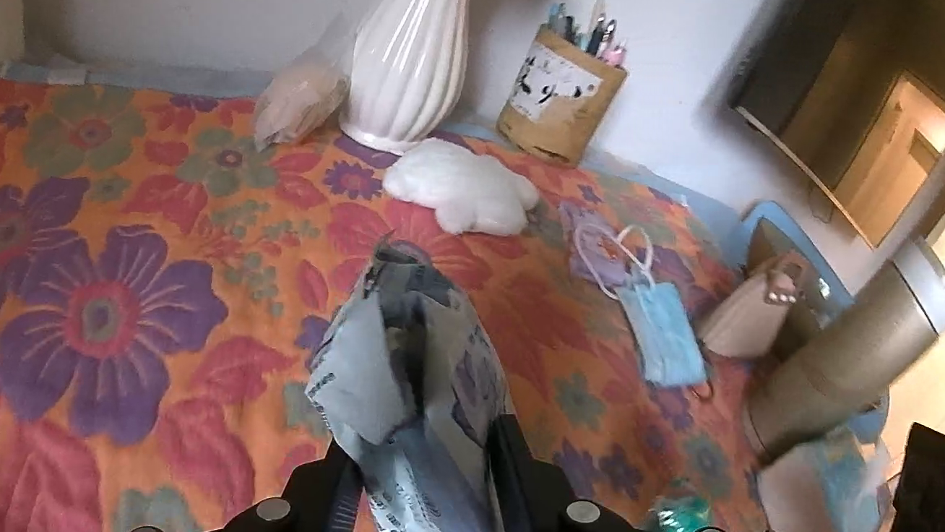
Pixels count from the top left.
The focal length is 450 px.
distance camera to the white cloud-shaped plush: 258mm
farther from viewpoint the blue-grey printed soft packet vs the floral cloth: The floral cloth
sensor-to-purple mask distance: 297mm
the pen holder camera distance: 357mm
